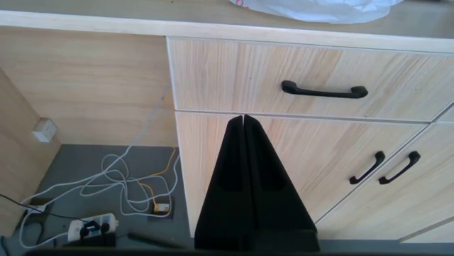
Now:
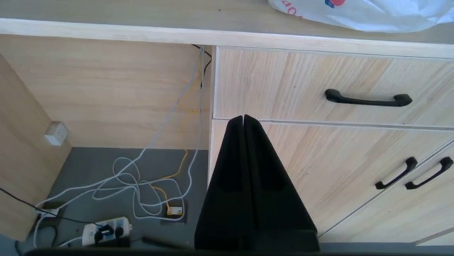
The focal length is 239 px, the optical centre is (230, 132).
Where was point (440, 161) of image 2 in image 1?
[408, 155]
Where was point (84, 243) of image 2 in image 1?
[69, 239]
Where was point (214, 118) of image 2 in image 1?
[176, 110]
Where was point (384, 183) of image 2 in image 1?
[357, 177]
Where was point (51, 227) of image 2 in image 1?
[37, 223]
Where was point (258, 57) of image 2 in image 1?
[209, 48]
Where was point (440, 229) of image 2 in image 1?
[422, 225]
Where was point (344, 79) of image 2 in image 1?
[298, 70]
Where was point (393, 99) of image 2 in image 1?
[350, 91]
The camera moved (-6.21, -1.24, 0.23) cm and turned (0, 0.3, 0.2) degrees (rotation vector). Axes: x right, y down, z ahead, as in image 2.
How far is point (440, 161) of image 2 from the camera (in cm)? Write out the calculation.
Match in image 1: (408, 155)
Lens distortion: too large to triangulate
Estimated depth ≈ 48.1 cm
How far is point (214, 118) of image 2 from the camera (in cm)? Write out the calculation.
Match in image 1: (176, 110)
Lens distortion: small
Without the rotation = (176, 110) rotated by (0, -0.3, -0.2) degrees = (175, 110)
Disparity in x = 175 − 214 = -39 px
Pixels from centre = 175 − 230 = -55 px
Depth = (focal length × move right − pixels from centre × move ahead) ÷ disparity = (239 × (-6.21) − (-55) × 0.23) ÷ (-39) = (-1484.19 − (-12.65)) ÷ (-39) = -1471.54 ÷ (-39) = 37.7 cm
